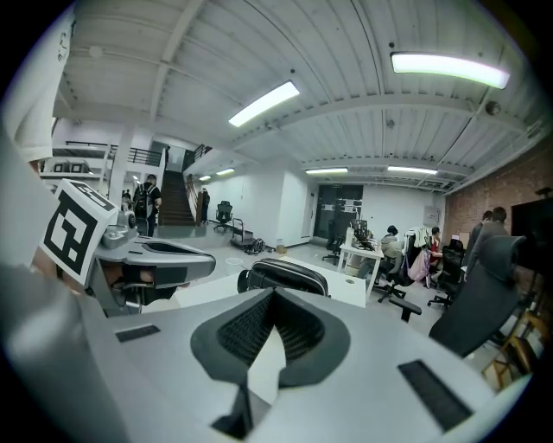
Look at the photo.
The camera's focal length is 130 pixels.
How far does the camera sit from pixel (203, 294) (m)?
0.4 m
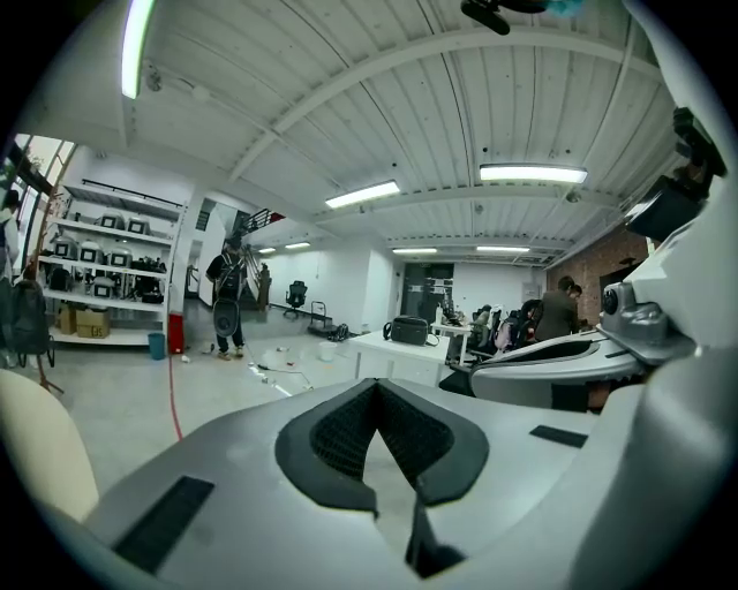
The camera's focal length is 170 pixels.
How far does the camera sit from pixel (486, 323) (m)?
2.5 m
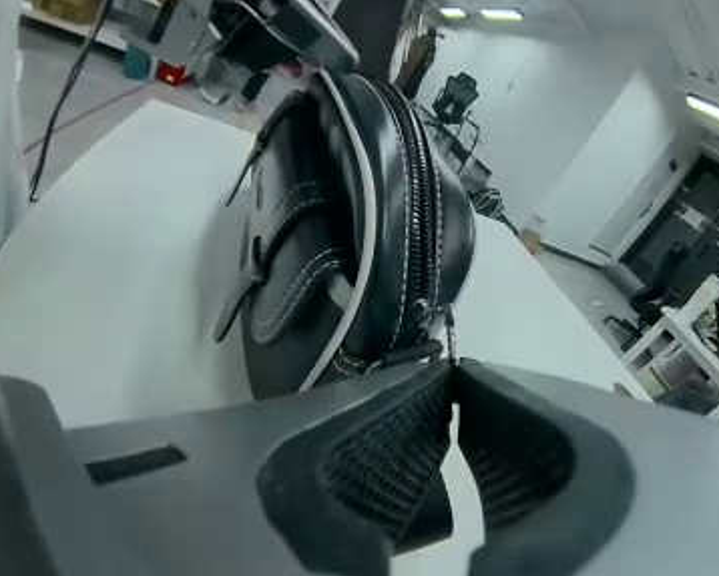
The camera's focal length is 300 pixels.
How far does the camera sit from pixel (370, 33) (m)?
4.3 m
